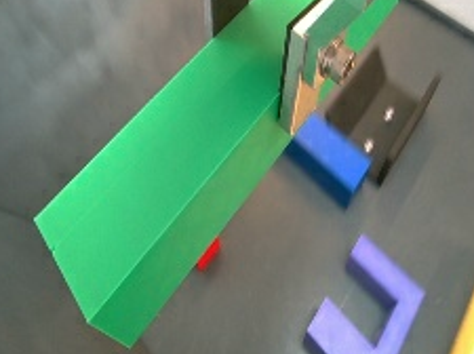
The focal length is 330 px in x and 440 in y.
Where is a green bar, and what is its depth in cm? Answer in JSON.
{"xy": [123, 234], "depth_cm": 12.2}
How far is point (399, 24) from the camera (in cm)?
51.2
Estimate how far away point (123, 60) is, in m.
0.402
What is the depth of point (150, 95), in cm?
41.7
